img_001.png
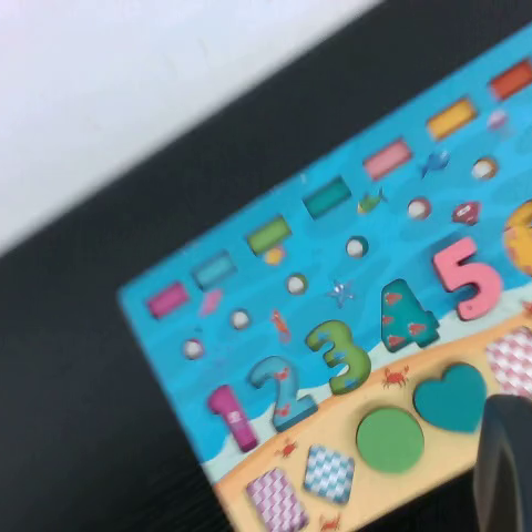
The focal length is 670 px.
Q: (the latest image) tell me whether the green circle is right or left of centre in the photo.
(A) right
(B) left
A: A
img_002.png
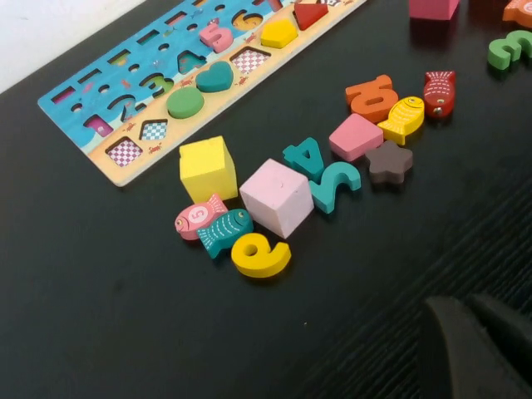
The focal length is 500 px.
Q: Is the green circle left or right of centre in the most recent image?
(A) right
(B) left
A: B
